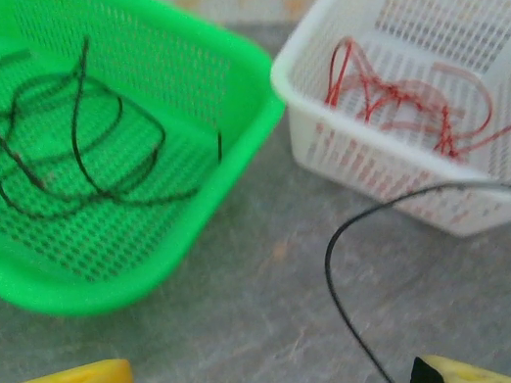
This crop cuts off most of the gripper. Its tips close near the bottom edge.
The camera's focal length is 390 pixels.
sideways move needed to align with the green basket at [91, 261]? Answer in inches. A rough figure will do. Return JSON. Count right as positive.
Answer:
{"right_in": -6}
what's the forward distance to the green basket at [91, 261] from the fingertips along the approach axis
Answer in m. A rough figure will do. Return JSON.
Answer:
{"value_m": 0.19}
